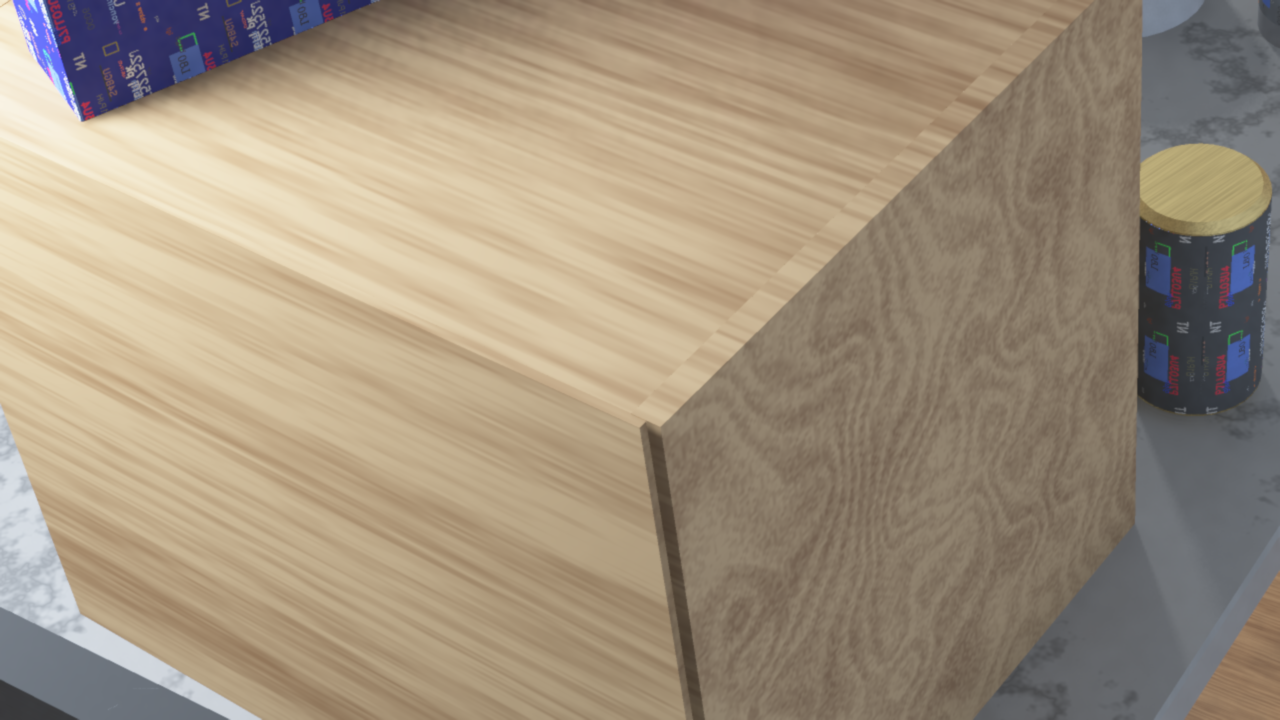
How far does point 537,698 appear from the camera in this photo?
101.9 cm

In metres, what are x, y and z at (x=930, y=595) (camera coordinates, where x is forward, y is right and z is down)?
(1.075, 0.118, 0.096)

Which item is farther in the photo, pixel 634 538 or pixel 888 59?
pixel 888 59

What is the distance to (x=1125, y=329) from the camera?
1.141 metres

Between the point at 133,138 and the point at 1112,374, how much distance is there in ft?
1.417

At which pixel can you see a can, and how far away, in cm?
[1201, 278], 121.7 cm

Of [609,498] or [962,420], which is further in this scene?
[962,420]

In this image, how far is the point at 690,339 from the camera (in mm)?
886

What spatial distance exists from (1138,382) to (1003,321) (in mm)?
266

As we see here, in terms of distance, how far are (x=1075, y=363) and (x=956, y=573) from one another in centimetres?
10.4

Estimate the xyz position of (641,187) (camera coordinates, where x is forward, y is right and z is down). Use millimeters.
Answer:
(950, 1, -62)

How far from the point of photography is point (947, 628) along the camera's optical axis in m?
1.100

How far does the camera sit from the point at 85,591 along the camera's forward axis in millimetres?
1247

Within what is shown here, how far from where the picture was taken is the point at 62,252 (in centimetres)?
104.6

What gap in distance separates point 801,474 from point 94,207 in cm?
29.0

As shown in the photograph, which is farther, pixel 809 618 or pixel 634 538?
pixel 809 618

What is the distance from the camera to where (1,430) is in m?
1.374

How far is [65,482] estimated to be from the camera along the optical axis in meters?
1.184
